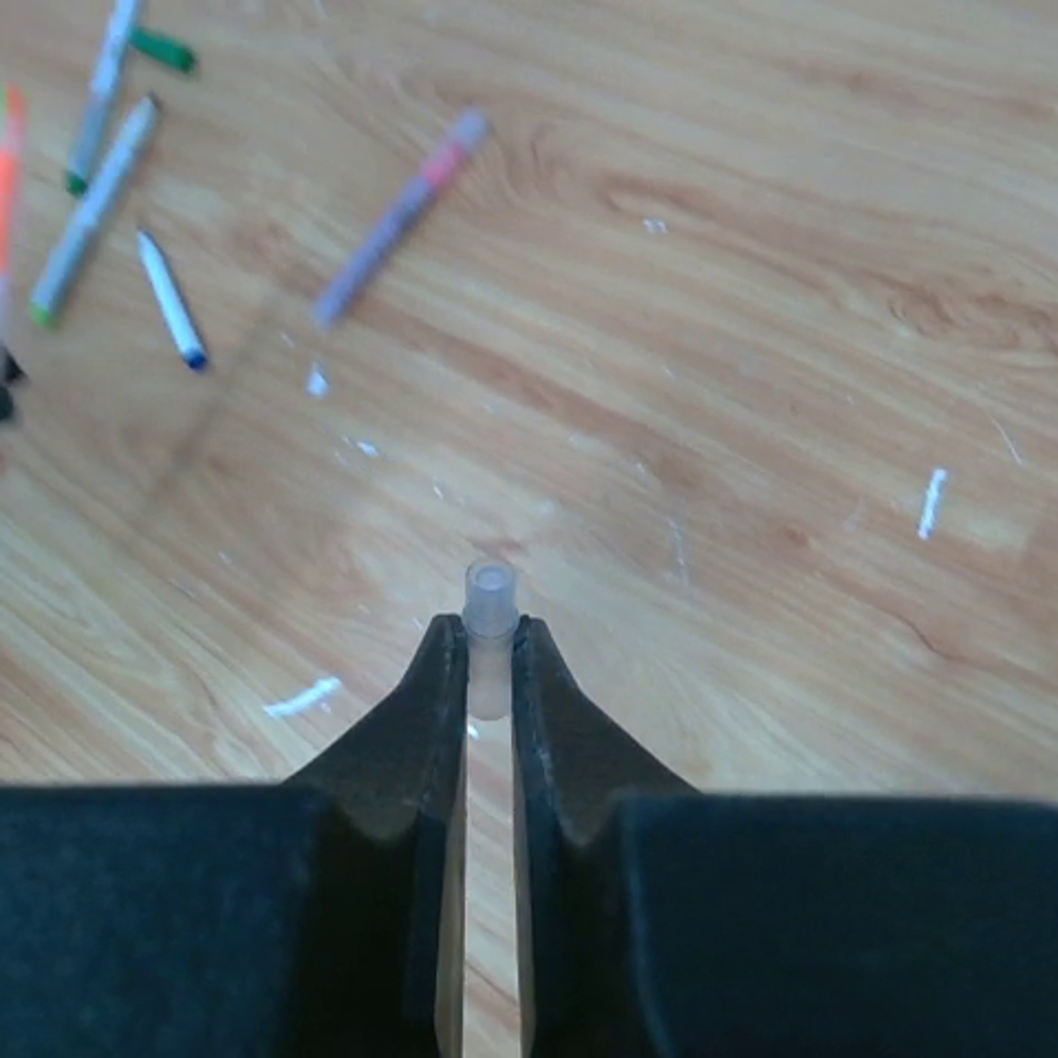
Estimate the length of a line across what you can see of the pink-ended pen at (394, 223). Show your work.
True span ≈ 12.2 cm
Edge pixels: (315, 322), (482, 114)
Span in the image = sqrt((482 - 315)^2 + (322 - 114)^2) = 267 px
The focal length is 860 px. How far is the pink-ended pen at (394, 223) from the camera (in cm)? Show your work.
Depth = focal length * true span / span in the image = 860 * 12.2 / 267 = 39.3 cm
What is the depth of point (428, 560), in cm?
34.7
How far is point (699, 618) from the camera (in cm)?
31.5
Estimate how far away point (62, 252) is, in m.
0.425
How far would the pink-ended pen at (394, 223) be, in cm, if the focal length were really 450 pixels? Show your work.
Depth = focal length * true span / span in the image = 450 * 12.2 / 267 = 20.6 cm
